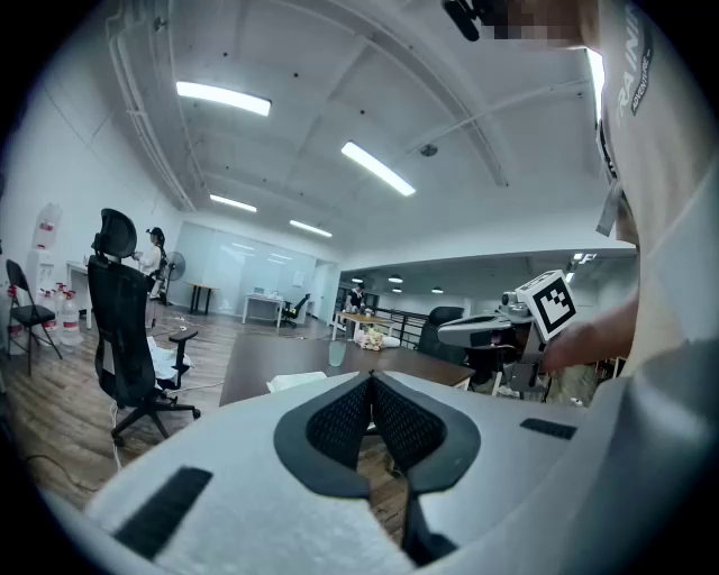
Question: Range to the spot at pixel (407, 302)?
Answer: It's roughly 5.97m from the lens.

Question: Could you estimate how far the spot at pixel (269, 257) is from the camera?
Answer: Its depth is about 4.79m.

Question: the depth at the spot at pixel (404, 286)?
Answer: It's roughly 6.10m from the lens.

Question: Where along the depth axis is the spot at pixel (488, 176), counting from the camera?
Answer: It's roughly 2.26m from the lens.

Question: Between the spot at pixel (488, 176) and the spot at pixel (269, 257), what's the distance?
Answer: ~5.77m

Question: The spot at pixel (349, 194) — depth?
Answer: Maybe 3.94m.

